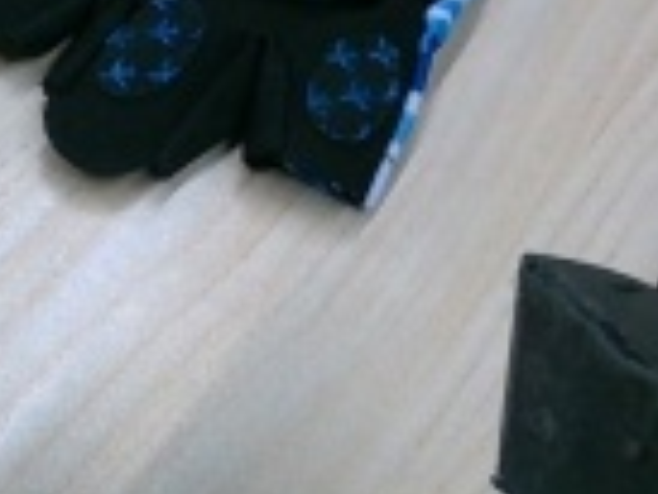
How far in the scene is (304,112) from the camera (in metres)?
0.150

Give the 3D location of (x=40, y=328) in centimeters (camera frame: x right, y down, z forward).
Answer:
(-3.7, 1.1, 13.0)

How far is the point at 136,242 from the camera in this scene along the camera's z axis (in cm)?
14.1

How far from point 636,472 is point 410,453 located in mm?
57

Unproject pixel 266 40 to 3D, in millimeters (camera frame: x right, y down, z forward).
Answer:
(-9, -30, 152)

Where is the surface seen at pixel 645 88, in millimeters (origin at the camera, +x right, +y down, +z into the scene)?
(51, -26, 182)

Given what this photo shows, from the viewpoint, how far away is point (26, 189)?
140 mm

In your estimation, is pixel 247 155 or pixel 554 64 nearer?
pixel 247 155

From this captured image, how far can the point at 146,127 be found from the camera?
143mm

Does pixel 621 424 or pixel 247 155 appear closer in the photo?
pixel 621 424

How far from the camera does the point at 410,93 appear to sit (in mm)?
158

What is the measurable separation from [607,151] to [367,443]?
6.7 cm

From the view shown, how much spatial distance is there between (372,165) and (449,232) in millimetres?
15

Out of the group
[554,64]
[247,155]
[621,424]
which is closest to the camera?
[621,424]

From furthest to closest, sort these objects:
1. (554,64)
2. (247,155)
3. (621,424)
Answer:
(554,64), (247,155), (621,424)

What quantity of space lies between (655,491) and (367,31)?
3.75 inches

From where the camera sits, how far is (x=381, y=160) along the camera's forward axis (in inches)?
6.01

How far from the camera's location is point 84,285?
135mm

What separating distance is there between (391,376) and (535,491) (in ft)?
0.152

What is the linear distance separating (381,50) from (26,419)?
7.5cm

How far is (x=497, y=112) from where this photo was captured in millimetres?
171

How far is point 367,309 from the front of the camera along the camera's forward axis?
0.477ft
